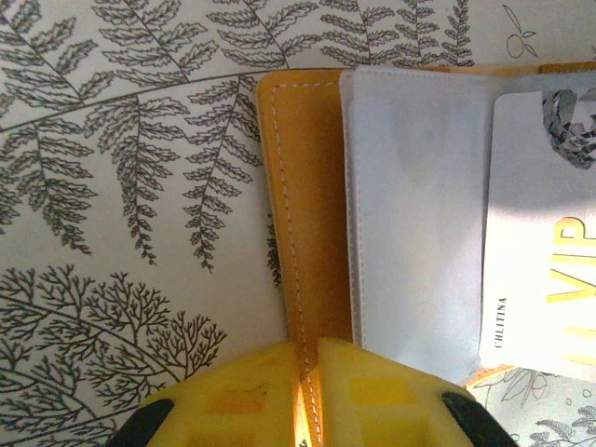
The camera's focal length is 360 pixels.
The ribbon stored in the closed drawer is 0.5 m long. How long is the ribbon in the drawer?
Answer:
0.5 m
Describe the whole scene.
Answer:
An open orange card holder with stitched edges and clear plastic sleeves lies on a pale surface printed with dark fern and plant drawings. A white card sits in the holder on the right. Yellow gripper fingers reach in from the bottom of the view.
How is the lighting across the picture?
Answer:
Uneven, with shadowy areas
How far are the pincers' tips from the orange cover at (302, 206)?
Answer:
Around 3.9 centimeters.
Forward distance along the gripper's pointing direction, fingertips to the white credit card at (546, 251)?
Answer:
Around 2.0 centimeters.
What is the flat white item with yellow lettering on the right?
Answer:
A VIP card
